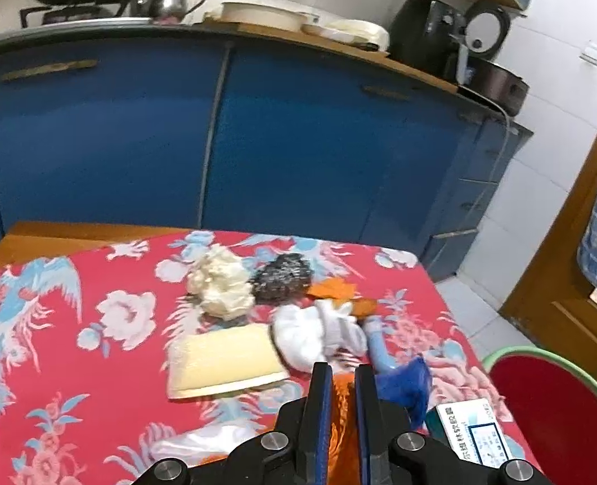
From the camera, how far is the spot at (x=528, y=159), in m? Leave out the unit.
1.188
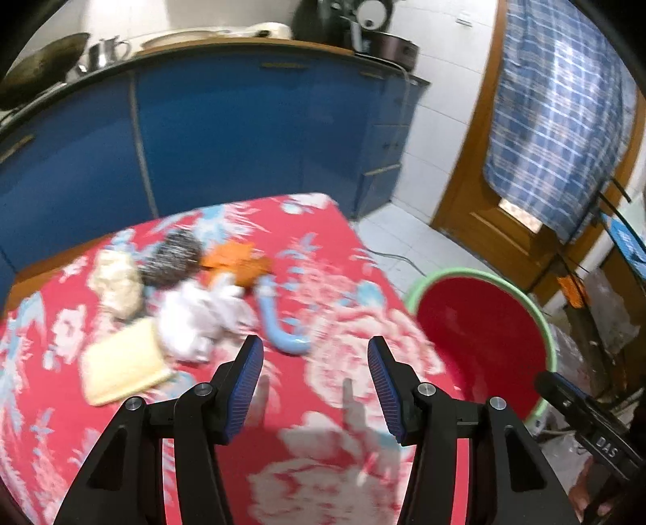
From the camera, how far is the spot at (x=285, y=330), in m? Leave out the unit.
0.202
